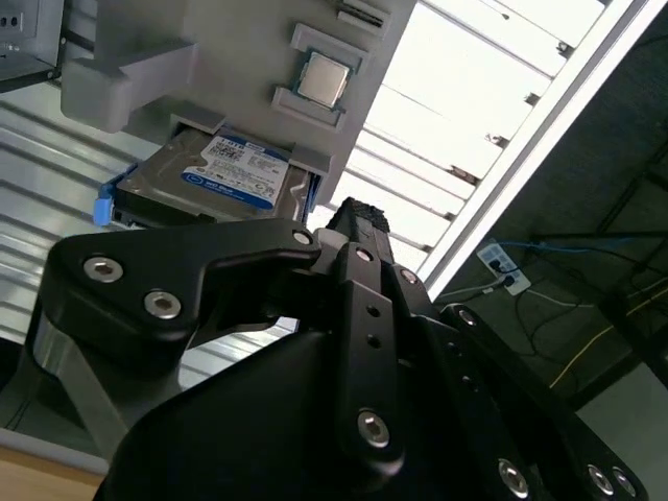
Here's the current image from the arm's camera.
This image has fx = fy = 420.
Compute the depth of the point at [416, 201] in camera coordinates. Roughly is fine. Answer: 387 mm.
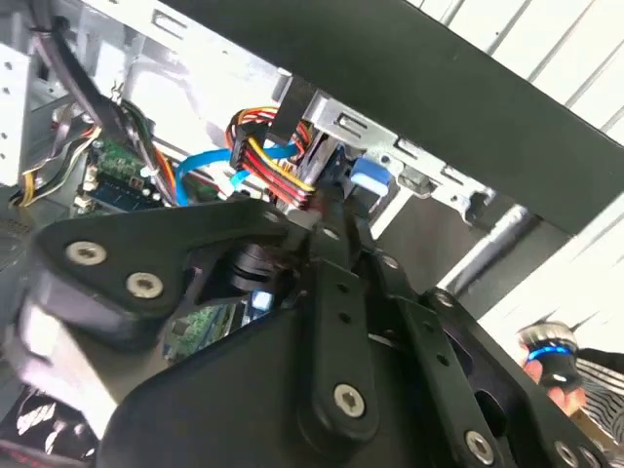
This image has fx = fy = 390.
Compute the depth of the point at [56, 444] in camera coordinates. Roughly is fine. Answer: 328 mm.
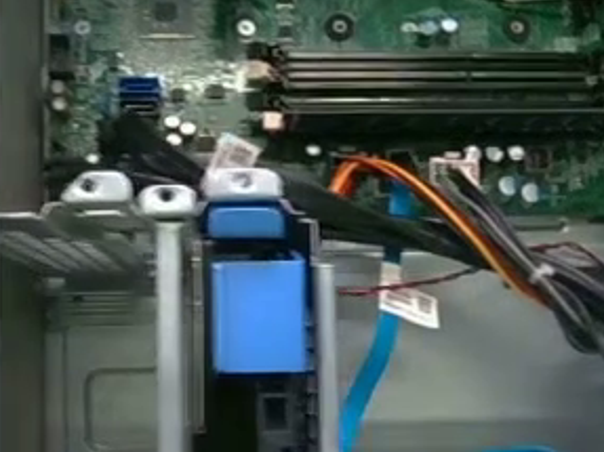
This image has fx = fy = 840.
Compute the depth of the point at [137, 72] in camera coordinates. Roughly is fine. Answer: 344 mm.
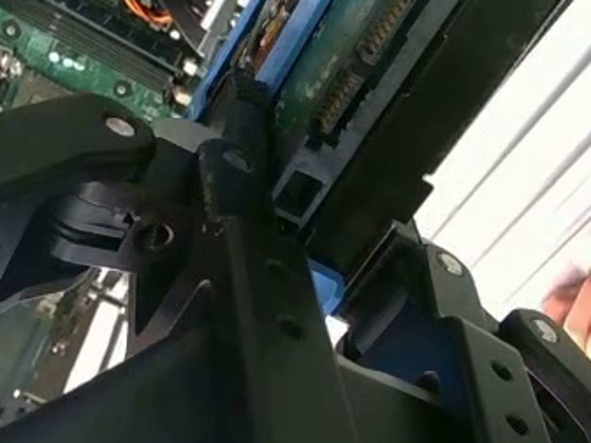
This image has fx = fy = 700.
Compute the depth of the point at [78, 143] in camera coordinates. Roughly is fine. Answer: 101 mm.
